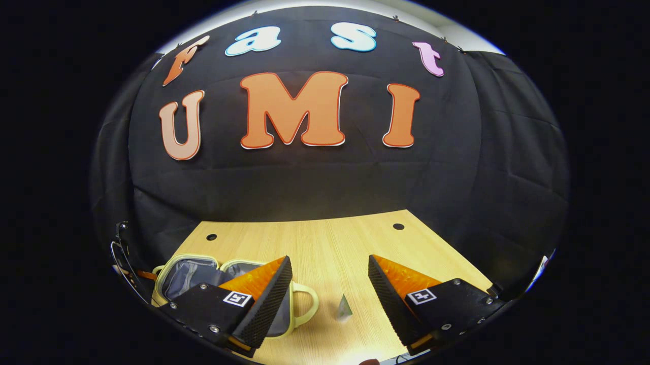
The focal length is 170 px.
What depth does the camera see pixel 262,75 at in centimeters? About 38.5 centimetres
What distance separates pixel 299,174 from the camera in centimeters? About 59.7 centimetres
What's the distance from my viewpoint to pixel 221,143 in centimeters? About 47.9 centimetres
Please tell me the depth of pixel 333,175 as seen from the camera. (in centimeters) About 62.2 centimetres
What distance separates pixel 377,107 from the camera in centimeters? About 51.5 centimetres
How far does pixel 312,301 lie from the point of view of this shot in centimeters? About 31.7 centimetres
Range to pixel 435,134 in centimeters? About 60.2 centimetres
